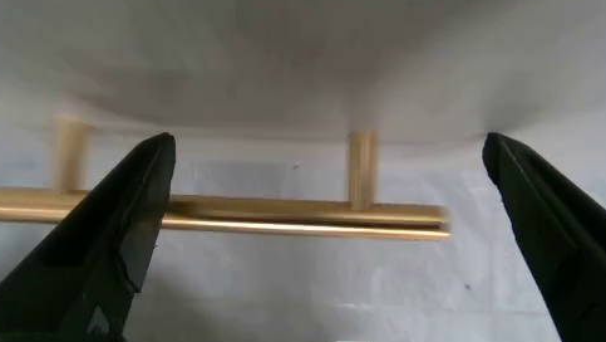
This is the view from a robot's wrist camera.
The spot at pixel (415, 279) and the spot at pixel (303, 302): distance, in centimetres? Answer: 16.0 cm.
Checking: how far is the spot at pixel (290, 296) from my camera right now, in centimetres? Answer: 57.5 cm.
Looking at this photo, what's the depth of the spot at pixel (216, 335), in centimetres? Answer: 57.5 cm.
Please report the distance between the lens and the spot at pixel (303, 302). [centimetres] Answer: 57.6 cm.
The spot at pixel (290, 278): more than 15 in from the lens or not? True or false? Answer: True.
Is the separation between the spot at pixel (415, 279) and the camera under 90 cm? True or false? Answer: True.
